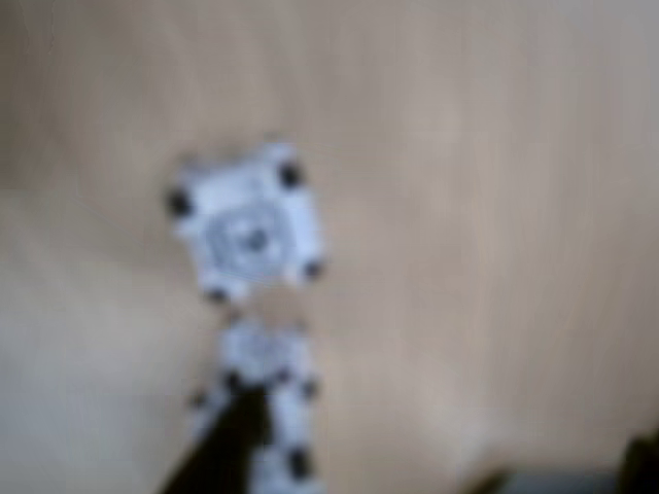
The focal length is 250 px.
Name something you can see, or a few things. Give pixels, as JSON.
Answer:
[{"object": "single cube", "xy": [248, 226]}]

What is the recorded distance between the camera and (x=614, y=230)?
5.46 inches
